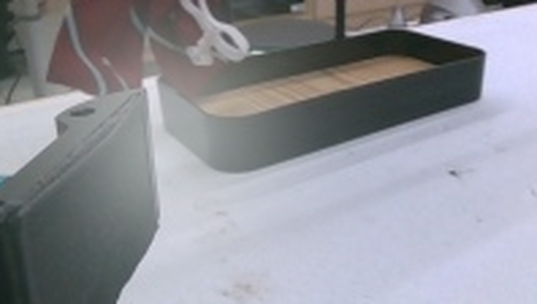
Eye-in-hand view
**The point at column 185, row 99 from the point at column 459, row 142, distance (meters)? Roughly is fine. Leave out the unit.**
0.15

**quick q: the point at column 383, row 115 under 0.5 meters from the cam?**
yes

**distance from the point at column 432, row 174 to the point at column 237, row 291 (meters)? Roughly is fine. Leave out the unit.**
0.12

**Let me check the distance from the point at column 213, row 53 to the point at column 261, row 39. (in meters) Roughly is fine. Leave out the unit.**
1.15

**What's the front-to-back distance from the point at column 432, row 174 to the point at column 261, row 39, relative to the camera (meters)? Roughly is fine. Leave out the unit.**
1.16

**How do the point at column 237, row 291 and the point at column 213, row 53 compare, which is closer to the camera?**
point at column 237, row 291

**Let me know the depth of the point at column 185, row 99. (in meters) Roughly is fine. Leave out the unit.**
0.32

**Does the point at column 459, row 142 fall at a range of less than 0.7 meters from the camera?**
yes

